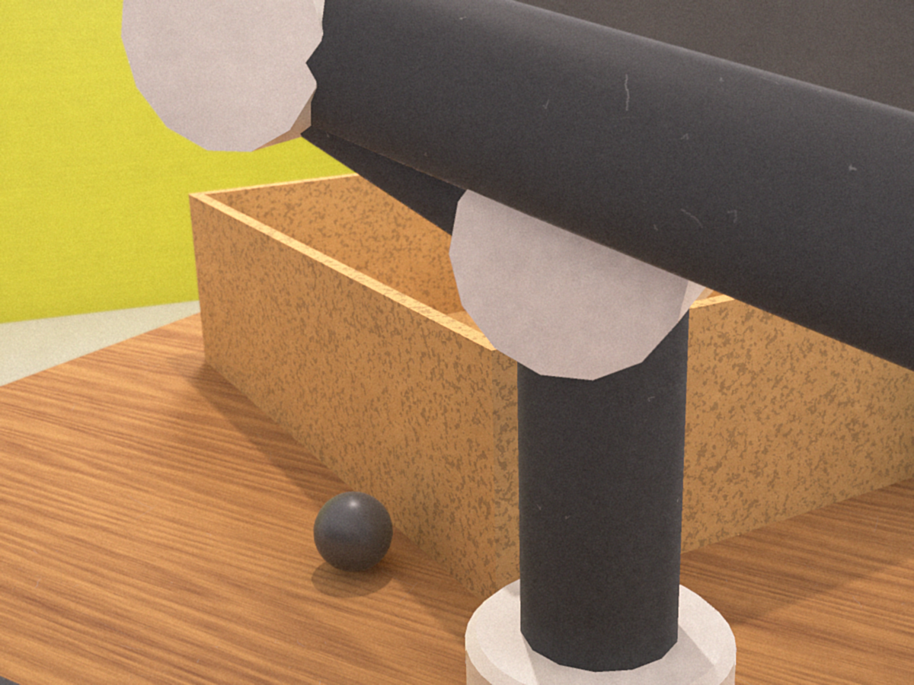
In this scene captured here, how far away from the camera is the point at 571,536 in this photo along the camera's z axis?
0.391 meters

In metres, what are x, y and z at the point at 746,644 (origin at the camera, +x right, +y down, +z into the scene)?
(0.118, 0.123, 0.480)

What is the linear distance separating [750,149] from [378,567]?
32.6 cm

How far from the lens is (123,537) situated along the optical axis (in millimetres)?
584

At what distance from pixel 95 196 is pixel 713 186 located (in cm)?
337.0

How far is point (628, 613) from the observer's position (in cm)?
39.7

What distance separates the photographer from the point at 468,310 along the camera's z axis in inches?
14.44

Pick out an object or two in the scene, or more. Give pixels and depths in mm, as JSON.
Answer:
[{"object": "ball", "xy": [353, 531], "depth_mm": 525}]

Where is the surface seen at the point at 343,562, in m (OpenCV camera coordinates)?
(-0.051, 0.099, 0.529)

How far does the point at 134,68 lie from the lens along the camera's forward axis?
388 millimetres

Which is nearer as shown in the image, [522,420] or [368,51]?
[368,51]

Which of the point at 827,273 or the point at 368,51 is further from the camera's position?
the point at 368,51

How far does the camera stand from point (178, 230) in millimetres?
3547

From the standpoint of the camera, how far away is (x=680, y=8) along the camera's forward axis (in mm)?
1156

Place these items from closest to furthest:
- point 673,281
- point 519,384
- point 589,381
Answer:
point 673,281, point 589,381, point 519,384

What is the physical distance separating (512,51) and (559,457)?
0.134 meters

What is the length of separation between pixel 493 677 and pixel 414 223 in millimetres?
521

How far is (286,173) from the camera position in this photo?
3.606m
